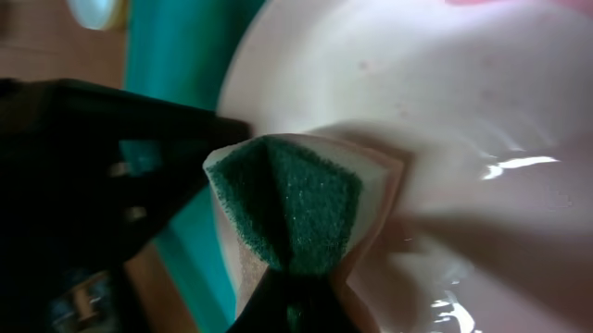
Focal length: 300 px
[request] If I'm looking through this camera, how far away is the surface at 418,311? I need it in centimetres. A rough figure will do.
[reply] 10 centimetres
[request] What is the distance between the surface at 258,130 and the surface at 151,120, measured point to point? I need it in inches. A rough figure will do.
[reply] 2 inches
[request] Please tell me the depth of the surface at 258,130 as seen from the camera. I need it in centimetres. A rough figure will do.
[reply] 15 centimetres
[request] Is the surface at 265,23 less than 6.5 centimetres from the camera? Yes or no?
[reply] no
